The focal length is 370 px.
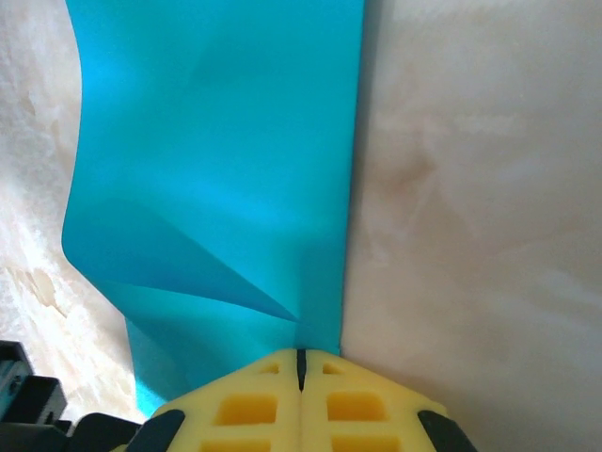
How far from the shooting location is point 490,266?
6.1 centimetres

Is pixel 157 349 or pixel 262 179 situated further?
pixel 157 349

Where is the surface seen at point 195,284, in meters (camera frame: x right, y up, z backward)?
(-0.031, -0.016, -0.107)

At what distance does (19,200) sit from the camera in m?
0.185

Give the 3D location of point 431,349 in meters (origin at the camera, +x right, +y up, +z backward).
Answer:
(0.025, -0.023, -0.072)

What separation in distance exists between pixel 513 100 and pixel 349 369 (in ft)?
0.191

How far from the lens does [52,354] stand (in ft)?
0.785

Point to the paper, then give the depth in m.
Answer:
(216, 141), 0.085 m

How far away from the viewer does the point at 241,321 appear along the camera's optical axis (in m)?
0.101

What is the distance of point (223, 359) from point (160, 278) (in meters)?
0.032

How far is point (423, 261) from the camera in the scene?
2.66 inches

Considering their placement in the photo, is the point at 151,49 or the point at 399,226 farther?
the point at 151,49

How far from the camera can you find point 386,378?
81 mm

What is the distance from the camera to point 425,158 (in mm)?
62

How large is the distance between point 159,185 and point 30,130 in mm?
92

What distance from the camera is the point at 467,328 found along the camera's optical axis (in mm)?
66

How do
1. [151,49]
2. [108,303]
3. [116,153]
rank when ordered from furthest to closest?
[108,303], [116,153], [151,49]

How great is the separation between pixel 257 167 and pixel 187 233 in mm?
34
